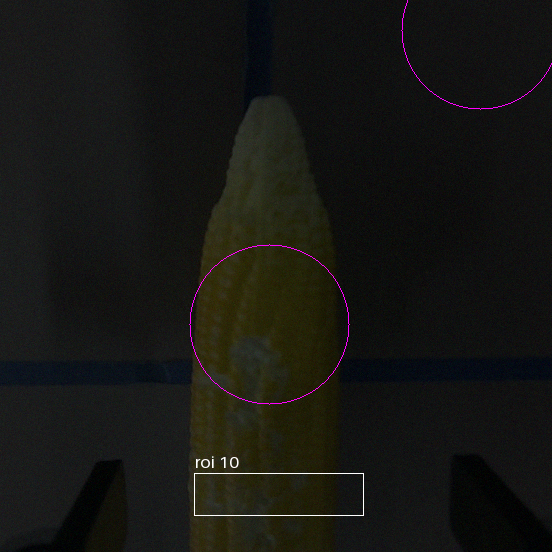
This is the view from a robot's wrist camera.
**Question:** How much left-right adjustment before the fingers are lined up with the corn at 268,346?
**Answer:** Left 0.5 cm.

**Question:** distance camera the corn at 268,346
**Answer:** ~14.9 cm.

